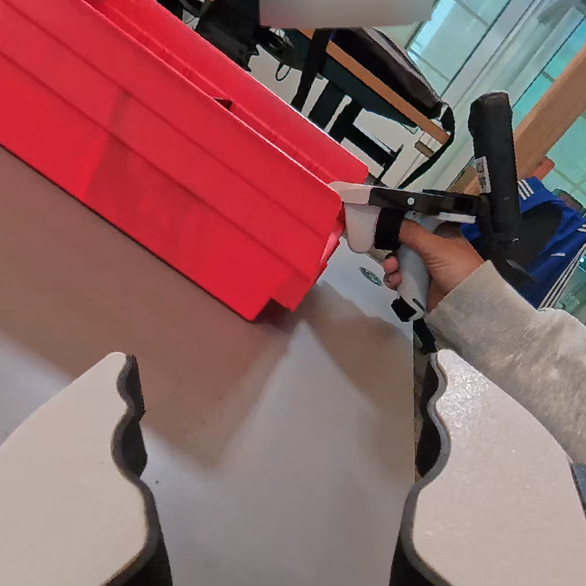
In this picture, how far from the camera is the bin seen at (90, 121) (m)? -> 0.320 m
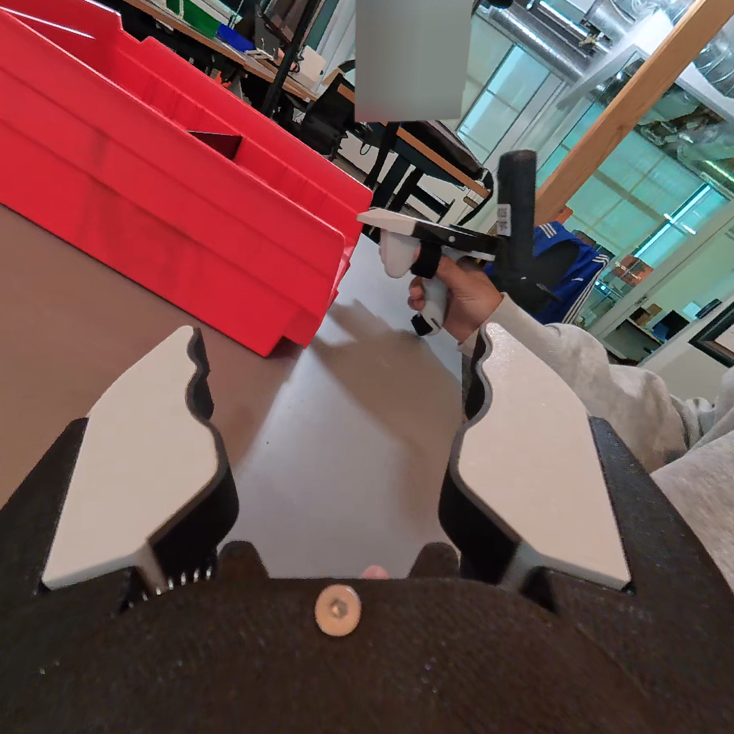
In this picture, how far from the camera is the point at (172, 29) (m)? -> 2.025 m
